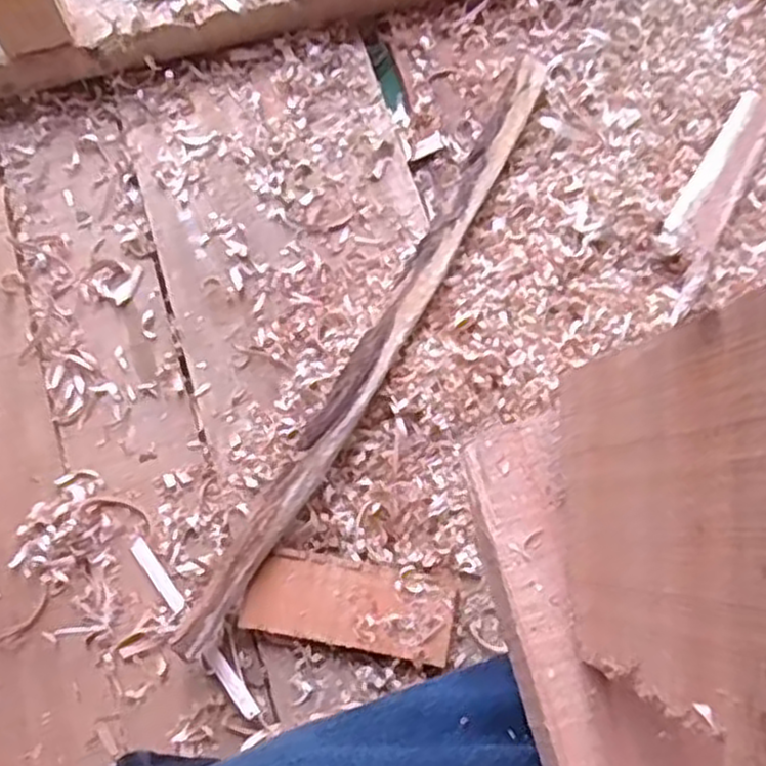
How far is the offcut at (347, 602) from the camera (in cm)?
45.5
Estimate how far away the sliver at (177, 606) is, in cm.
45.5
